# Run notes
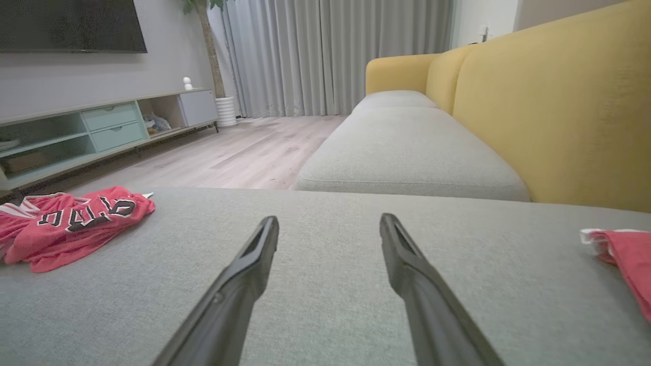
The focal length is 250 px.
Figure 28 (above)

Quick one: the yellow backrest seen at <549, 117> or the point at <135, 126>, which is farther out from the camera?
point at <135, 126>

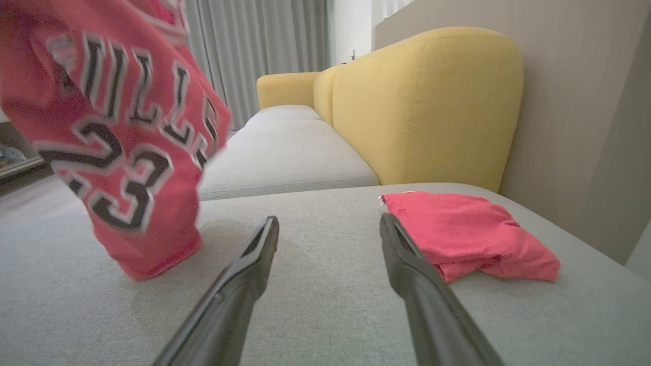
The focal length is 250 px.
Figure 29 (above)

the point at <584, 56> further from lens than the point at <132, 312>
yes

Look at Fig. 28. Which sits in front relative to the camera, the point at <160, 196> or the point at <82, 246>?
point at <82, 246>

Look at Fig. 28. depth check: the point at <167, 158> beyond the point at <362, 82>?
no

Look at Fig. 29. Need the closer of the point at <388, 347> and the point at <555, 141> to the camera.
point at <388, 347>

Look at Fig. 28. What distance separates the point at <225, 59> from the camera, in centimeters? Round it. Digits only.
357

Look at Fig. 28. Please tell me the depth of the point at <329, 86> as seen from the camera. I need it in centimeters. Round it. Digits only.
354

